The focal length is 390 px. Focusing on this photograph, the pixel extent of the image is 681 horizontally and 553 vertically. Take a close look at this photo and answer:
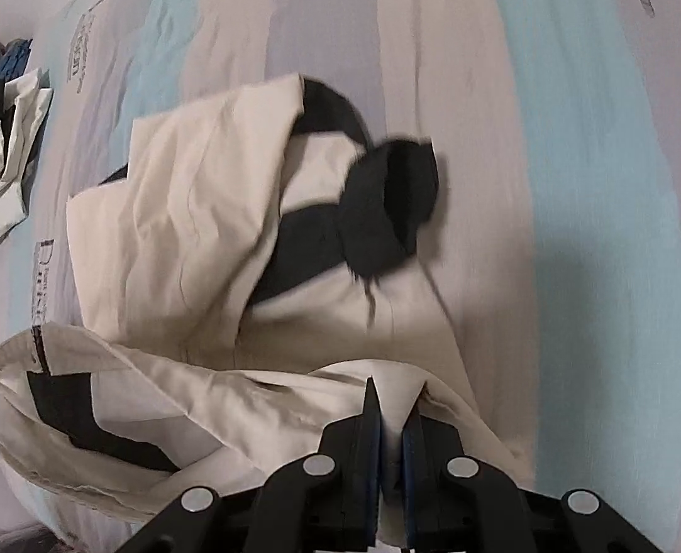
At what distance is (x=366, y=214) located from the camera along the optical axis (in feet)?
0.89

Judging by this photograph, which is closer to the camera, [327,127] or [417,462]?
[417,462]

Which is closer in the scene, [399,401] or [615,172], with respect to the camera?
[399,401]

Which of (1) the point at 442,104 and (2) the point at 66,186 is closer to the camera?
(1) the point at 442,104

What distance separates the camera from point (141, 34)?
20.13 inches

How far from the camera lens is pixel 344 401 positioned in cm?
12.1

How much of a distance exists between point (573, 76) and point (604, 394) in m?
0.28

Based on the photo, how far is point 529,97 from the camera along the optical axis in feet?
0.95

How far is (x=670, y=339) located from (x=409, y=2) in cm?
41.5

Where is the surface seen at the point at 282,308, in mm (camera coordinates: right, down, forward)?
(-45, 25, 304)

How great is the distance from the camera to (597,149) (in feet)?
0.85

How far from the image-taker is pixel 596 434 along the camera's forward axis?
0.23 meters

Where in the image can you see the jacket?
(183, 213)

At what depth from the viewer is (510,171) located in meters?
0.28

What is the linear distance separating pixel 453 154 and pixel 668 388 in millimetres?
263

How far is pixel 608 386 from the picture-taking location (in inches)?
9.27

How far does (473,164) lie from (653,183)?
15.6 cm

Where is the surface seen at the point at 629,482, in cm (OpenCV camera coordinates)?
(22.5, 16.4, 21.5)
